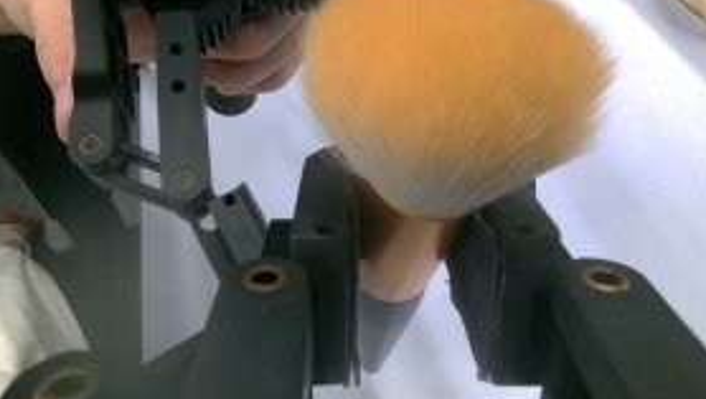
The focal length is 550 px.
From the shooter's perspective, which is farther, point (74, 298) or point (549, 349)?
point (74, 298)

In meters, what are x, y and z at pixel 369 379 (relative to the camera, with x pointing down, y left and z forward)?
(0.073, -0.007, 0.231)

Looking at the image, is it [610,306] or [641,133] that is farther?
[641,133]

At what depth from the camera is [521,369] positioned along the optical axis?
0.081 metres

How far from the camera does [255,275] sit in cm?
7.1

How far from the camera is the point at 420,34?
0.059m

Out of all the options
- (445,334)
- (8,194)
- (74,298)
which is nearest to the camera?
(445,334)

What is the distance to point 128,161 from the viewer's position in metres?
0.132

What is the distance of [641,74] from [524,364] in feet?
0.840

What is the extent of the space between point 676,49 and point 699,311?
0.146 meters

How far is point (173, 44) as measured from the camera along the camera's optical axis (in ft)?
0.450

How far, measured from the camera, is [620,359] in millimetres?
57

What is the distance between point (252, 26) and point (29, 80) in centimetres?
30.4

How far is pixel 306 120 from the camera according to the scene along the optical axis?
0.308m

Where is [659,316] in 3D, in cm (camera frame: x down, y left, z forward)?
(1.3, -3.4, 6.2)

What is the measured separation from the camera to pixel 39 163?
466 millimetres

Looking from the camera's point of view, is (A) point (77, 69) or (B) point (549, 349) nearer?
(B) point (549, 349)

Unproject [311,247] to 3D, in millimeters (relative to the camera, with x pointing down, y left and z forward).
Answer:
(6, 5, 72)

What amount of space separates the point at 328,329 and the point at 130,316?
32.7 cm

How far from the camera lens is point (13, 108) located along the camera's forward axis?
409 mm

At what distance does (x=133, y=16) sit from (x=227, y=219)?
6.6 centimetres

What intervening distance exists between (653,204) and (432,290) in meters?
0.107

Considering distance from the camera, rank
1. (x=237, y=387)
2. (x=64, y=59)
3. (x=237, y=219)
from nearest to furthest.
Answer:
1. (x=237, y=387)
2. (x=237, y=219)
3. (x=64, y=59)
